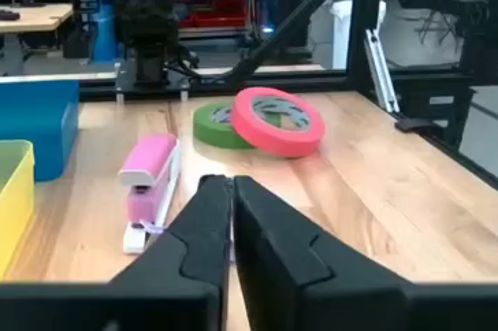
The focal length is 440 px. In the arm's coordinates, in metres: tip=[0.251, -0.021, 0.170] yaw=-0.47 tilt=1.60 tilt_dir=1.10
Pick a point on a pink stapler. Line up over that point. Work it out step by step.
Pink stapler: pixel (151, 170)
Going straight down, the gripper lands: below the picture
Gap right in the picture ≈ -0.043 m
Gap up in the picture ≈ 0.216 m
Picture right, in the arm's axes = (cos(yaw), sin(yaw)) = (cos(-0.47), sin(-0.47)) = (0.892, -0.453)
Picture up, in the arm's axes = (-sin(yaw), cos(yaw)) = (0.453, 0.892)
Move = gap right × picture right + gap up × picture up = -0.043 × (0.892, -0.453) + 0.216 × (0.453, 0.892) = (0.059, 0.212) m
Target = tip + move = (0.251, -0.021) + (0.059, 0.212) = (0.310, 0.191) m
Length of the move = √(0.059² + 0.212²) = 0.220 m
Lined up before the move (within 0.02 m)? 0.220 ≥ 0.02, so no
